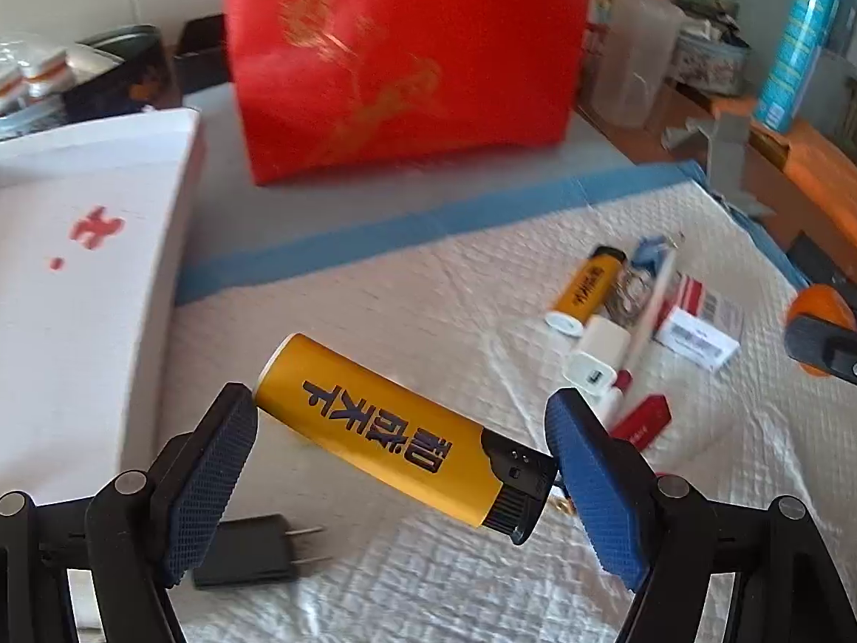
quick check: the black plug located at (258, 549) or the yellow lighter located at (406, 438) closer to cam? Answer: The yellow lighter.
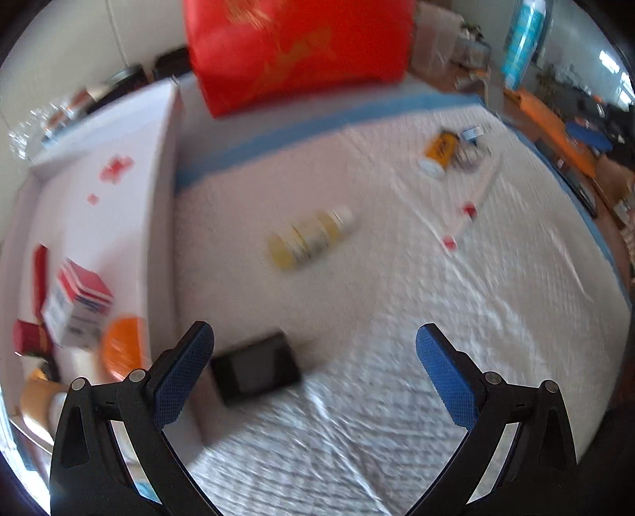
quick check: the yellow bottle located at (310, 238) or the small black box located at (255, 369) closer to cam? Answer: The small black box.
